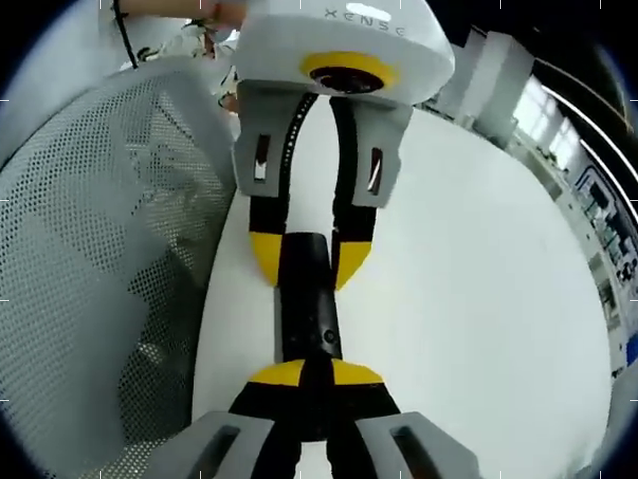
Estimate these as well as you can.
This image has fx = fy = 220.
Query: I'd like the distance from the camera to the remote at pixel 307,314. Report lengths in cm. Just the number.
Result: 14.4
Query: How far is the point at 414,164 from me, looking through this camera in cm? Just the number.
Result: 33.2
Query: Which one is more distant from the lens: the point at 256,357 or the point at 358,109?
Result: point at 256,357
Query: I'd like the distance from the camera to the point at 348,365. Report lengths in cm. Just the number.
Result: 9.3
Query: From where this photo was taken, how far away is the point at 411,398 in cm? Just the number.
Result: 13.0
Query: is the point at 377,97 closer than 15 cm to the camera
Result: Yes.
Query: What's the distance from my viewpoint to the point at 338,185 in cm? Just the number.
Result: 14.3
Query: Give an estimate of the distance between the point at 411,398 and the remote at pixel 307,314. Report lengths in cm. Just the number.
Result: 10.8
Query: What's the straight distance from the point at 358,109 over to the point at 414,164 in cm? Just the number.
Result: 27.4
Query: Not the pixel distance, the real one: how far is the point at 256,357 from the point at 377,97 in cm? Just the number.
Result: 17.4
